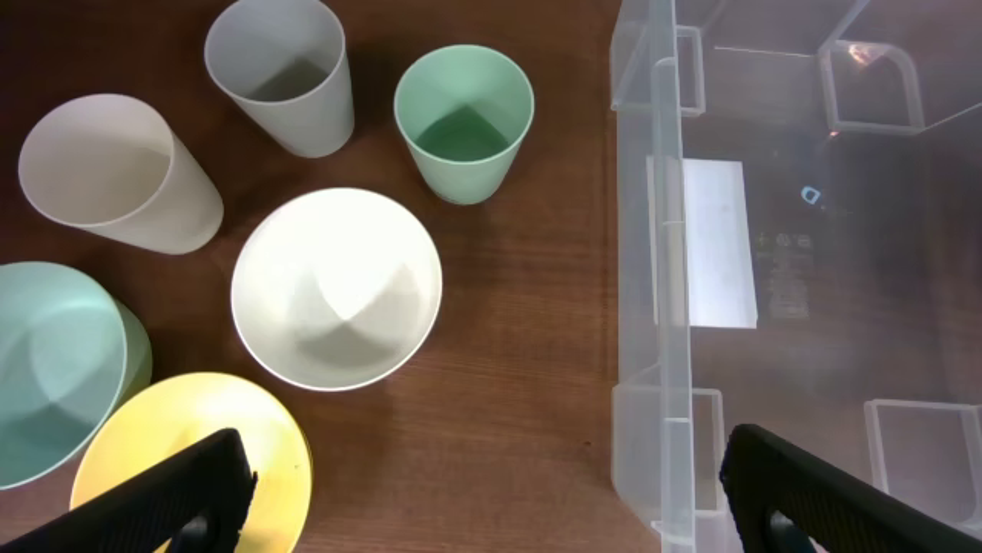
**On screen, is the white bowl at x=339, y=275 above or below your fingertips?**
Above.

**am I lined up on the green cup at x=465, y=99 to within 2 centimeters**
No.

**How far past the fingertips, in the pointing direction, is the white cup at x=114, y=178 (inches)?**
8.9 inches.

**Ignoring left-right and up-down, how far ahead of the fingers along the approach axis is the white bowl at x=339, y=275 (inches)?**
8.9 inches.

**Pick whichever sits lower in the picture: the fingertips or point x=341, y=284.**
The fingertips.

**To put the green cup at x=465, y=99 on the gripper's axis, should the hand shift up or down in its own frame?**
Up.

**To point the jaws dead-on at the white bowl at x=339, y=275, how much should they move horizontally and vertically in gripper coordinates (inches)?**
4.0 inches left, 2.8 inches down.

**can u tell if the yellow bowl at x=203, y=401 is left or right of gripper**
Left.

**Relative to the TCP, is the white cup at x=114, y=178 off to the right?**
No.

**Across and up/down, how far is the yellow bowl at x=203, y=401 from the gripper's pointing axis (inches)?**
6.5 inches left, 4.6 inches down.

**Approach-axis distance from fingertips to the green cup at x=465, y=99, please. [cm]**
27.6 centimeters.

